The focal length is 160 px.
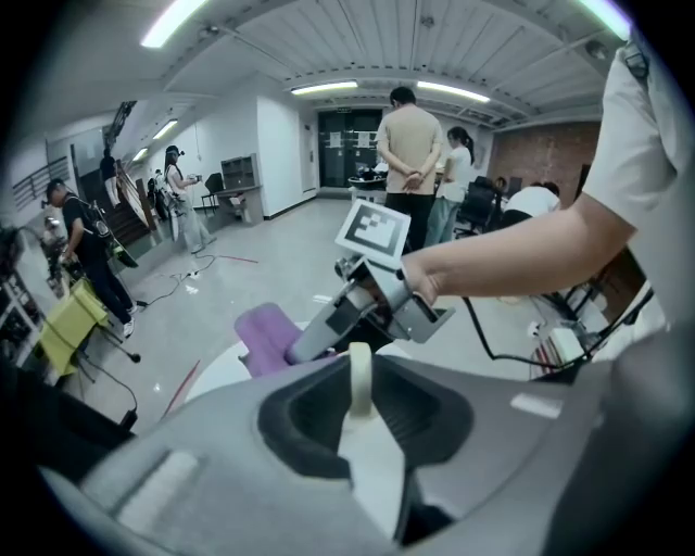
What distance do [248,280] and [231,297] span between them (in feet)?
0.847

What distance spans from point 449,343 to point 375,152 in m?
5.171

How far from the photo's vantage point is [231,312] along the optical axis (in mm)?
1203

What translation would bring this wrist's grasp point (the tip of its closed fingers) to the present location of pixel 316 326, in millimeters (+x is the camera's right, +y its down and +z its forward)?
(-45, -8, 32)

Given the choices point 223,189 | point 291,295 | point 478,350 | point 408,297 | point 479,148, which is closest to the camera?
point 408,297

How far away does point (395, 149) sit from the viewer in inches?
41.13

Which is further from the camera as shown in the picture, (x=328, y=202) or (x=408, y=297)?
(x=328, y=202)

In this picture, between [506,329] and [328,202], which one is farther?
[328,202]

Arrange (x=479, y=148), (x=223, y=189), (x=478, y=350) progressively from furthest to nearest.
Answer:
(x=479, y=148)
(x=223, y=189)
(x=478, y=350)

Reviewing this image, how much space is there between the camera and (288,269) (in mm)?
1725

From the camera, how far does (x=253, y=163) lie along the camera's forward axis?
2.426m

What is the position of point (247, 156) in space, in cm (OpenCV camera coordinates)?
(-207.9, -224.7, 234.2)

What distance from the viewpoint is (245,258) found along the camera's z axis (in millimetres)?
1876

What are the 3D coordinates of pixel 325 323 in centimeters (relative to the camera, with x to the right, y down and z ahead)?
(-2.9, 4.2, 14.2)

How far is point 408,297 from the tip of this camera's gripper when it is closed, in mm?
63

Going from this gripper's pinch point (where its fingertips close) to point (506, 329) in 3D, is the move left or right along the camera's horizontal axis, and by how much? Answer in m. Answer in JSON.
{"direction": "right", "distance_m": 1.324}

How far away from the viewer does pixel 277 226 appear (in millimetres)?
2790

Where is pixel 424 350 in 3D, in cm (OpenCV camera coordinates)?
(45.9, 51.5, 103.5)

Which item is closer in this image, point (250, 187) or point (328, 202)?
point (250, 187)

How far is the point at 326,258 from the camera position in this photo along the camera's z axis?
6.289 ft

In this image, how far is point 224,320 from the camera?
3.686ft

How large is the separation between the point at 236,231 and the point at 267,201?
0.882 metres

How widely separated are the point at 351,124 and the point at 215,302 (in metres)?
5.466

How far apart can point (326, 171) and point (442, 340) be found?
220.98 inches

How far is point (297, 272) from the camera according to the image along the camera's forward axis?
1692 mm

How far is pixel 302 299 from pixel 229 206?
3121 mm

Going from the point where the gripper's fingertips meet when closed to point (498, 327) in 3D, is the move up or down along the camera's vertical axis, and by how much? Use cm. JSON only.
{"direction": "down", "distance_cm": 40.4}
